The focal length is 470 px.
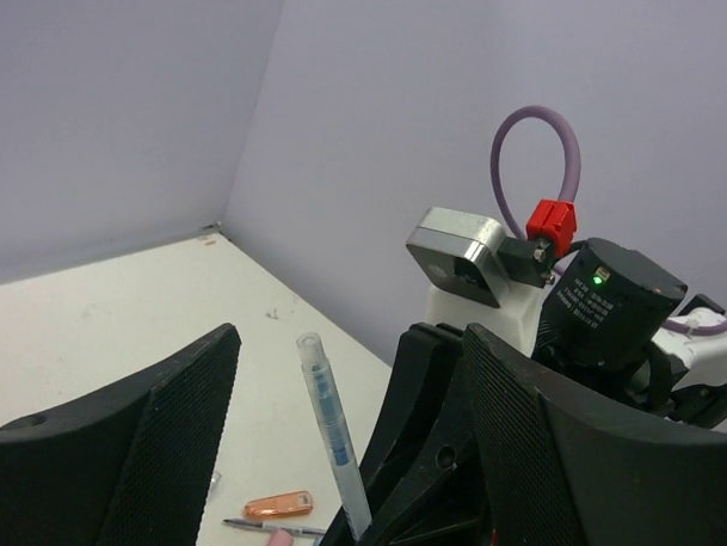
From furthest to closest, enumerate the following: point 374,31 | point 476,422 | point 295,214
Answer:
point 295,214, point 374,31, point 476,422

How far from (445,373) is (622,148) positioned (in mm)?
587

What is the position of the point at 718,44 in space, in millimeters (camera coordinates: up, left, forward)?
(284, -442, 570)

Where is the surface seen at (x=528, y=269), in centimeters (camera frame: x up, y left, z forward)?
(0.1, -6.8, 19.1)

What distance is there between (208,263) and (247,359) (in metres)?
0.258

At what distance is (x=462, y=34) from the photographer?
0.723m

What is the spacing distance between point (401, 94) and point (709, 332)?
586mm

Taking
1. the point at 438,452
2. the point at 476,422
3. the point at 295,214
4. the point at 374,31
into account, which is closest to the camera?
the point at 476,422

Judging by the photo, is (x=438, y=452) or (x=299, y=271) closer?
(x=438, y=452)

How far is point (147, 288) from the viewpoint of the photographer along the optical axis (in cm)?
79.5

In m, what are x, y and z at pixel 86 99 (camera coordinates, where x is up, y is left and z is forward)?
(0.246, 0.393, 0.663)

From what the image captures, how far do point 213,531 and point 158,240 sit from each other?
597 mm

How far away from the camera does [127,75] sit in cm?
69.2

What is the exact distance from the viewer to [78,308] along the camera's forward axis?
700 mm

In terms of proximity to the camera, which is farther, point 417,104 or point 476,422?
point 417,104

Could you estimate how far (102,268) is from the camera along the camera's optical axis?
2.599 ft

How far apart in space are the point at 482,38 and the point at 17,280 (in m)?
0.802

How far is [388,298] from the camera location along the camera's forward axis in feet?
2.965

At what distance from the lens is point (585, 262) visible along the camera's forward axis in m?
0.243

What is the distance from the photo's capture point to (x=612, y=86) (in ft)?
2.091

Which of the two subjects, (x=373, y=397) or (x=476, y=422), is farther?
(x=373, y=397)

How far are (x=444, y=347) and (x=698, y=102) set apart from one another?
1.986ft

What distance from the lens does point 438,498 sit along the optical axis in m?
0.197
